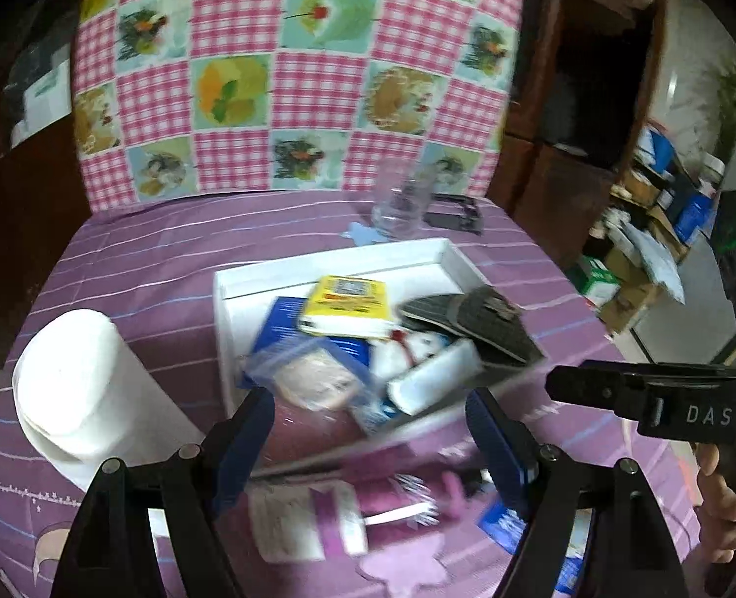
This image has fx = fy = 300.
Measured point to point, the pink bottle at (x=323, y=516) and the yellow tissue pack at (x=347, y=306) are one hundred fifty-five millimetres apart.
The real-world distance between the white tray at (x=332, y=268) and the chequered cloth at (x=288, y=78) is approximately two hundred seventy-six millimetres.
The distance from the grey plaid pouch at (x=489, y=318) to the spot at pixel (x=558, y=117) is five hundred twenty-one millimetres.
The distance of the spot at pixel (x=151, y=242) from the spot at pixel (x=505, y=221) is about five hundred ninety-four millimetres.
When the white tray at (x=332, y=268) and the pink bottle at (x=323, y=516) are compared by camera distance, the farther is the white tray.
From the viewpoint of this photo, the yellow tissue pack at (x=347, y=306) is two hundred thirty-eight millimetres away.
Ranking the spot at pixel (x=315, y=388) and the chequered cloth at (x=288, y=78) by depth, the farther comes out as the chequered cloth at (x=288, y=78).
